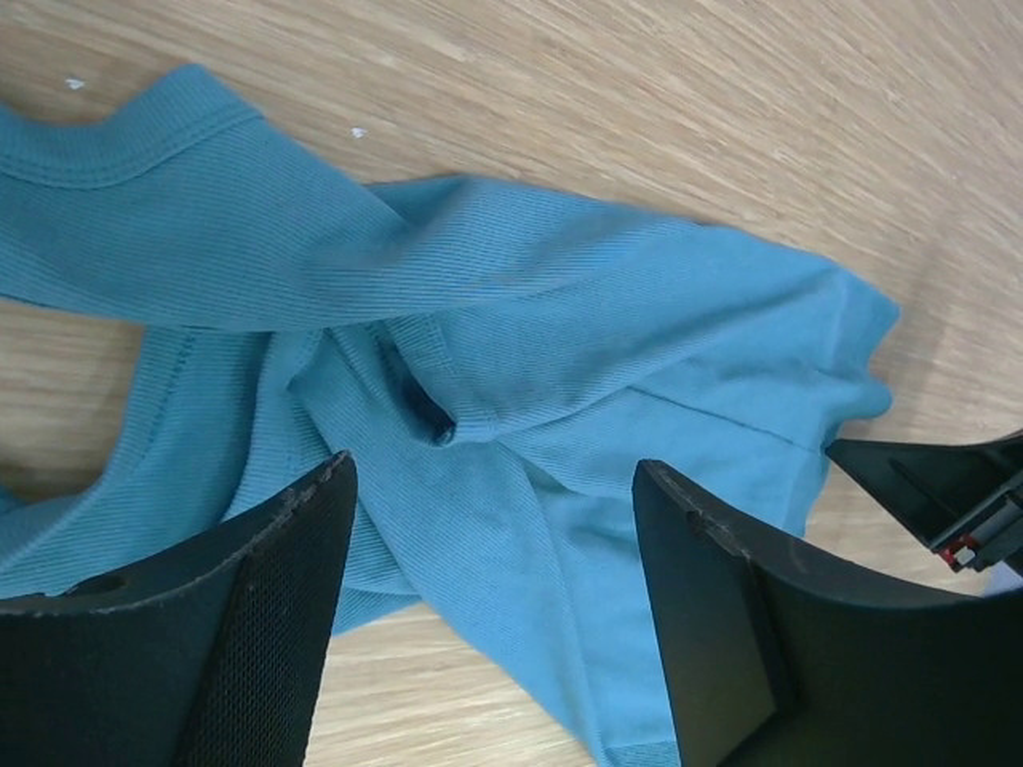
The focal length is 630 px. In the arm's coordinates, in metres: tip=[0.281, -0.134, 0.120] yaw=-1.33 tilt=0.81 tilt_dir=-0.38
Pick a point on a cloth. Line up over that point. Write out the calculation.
Cloth: pixel (528, 350)
Going straight down, the gripper lands at: (369, 387)
Offset right in the image ≈ 0.073 m
Offset up in the image ≈ 0.004 m
Image right, in the arm's axes = (cos(yaw), sin(yaw)) = (cos(-1.33), sin(-1.33)) = (0.238, -0.971)
Image up, in the arm's axes = (-sin(yaw), cos(yaw)) = (0.971, 0.238)
Move = offset right × image right + offset up × image up = 0.073 × (0.238, -0.971) + 0.004 × (0.971, 0.238) = (0.021, -0.070) m
Goal = tip + move = (0.281, -0.134) + (0.021, -0.070) = (0.302, -0.204) m
Length of the move = √(0.021² + (-0.070)²) = 0.073 m
Lined up before moving (within 0.02 m)? 0.073 ≥ 0.02, so no
